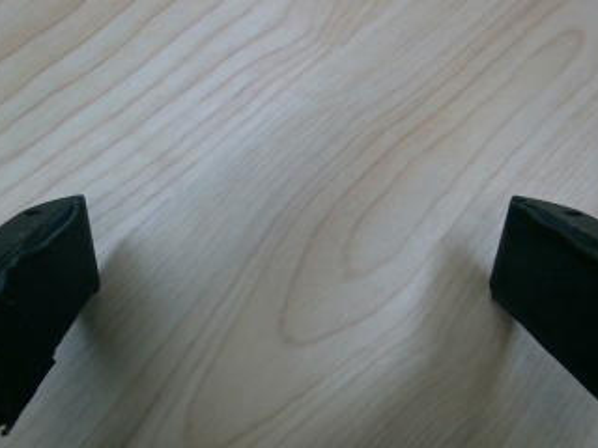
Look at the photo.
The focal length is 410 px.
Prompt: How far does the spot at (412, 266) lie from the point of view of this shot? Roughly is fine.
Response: It's about 10 centimetres away.

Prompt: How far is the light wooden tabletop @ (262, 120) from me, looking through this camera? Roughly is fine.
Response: Around 11 centimetres.

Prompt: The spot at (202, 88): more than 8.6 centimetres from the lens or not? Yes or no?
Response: yes

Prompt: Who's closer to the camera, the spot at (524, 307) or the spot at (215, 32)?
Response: The spot at (524, 307) is in front.

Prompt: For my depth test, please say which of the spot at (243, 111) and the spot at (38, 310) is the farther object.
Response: The spot at (243, 111) is further.

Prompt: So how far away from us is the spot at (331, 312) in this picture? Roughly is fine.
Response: About 10 centimetres from the camera.

